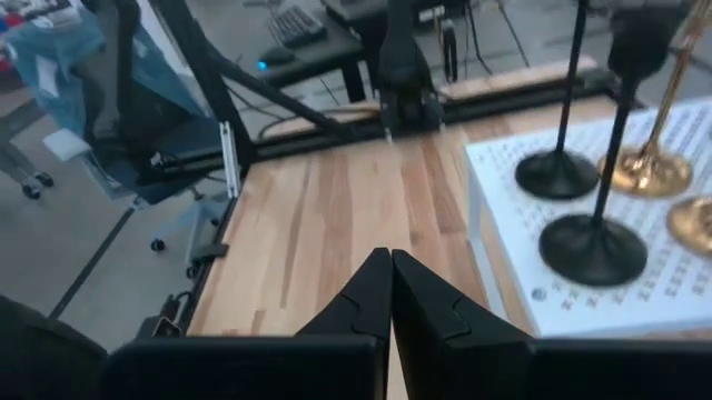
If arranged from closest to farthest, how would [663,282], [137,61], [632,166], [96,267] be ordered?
[663,282] < [632,166] < [137,61] < [96,267]

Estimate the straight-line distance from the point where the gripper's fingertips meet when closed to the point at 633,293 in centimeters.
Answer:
22.3

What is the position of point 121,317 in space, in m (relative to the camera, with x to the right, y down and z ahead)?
(-1.159, 0.573, 1.754)

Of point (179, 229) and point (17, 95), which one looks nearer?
point (179, 229)

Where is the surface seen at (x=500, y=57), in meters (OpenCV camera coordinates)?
(1.129, -1.138, 2.825)

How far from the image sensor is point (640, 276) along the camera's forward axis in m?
0.247

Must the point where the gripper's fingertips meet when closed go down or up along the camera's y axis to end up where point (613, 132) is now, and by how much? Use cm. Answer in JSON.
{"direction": "up", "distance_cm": 5.8}

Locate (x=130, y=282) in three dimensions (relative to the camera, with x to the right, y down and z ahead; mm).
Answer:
(-1227, 443, 1933)

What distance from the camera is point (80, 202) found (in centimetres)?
276.3

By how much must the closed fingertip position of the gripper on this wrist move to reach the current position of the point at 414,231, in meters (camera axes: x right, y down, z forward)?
(0.075, 0.027, 0.432)

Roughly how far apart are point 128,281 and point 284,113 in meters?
1.657

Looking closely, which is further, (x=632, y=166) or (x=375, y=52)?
(x=375, y=52)

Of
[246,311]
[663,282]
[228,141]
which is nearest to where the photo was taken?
[663,282]

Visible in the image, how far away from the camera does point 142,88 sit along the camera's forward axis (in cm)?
178.7

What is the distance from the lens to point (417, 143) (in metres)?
0.715

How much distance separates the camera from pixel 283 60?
1063mm

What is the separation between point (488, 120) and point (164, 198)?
1403 mm

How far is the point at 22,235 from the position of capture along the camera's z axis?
101.78 inches

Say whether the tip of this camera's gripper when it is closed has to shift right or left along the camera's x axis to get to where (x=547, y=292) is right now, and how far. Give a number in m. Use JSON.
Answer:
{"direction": "right", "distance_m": 0.124}

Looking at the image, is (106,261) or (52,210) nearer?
(106,261)

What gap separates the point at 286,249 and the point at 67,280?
2218 millimetres

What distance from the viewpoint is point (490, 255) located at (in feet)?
1.557

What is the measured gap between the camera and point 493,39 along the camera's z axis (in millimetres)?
3100

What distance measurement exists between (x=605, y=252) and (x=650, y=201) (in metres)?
0.088

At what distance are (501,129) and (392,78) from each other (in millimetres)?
230

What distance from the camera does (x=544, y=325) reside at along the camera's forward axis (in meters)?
0.237

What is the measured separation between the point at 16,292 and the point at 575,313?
288.0cm
